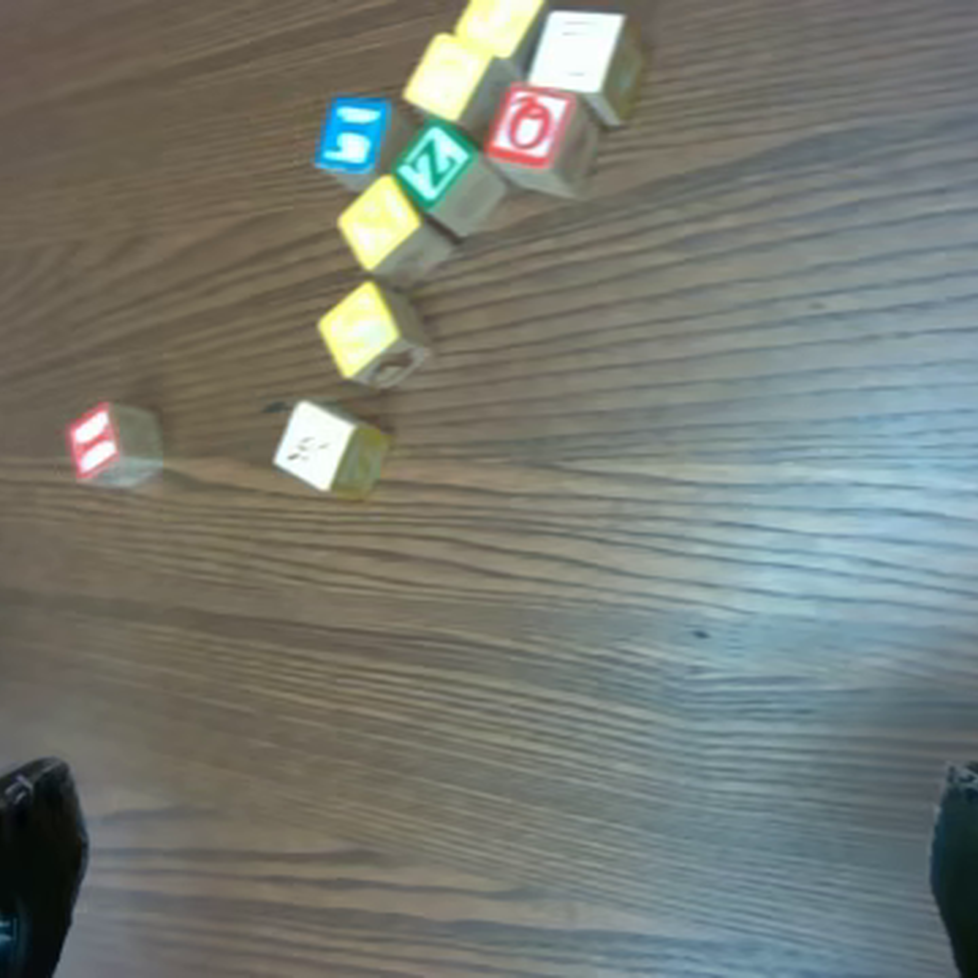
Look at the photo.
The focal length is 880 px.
| width of the yellow-faced cube located at (376, 338) (cm) | 3.9 |
| the green-faced cube located at (452, 186) breadth (cm) | 4.1 |
